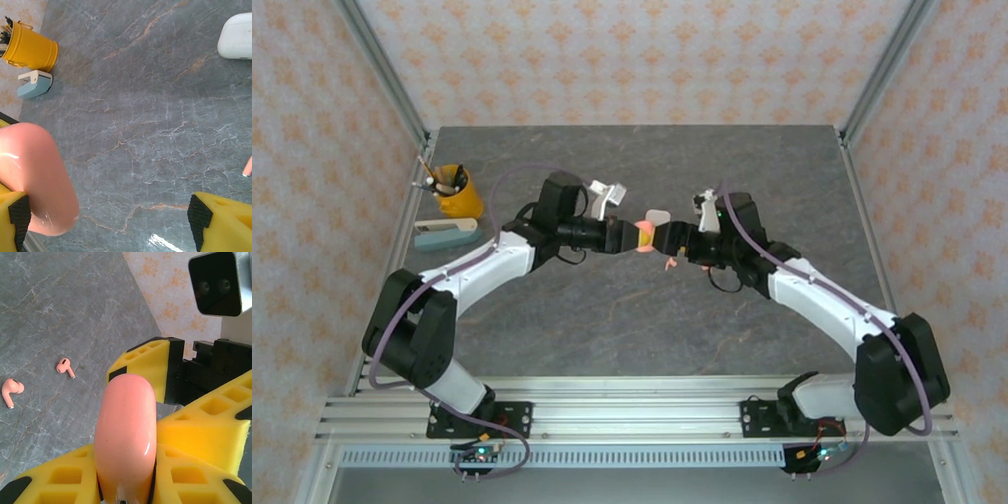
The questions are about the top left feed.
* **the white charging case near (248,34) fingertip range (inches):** 8.1
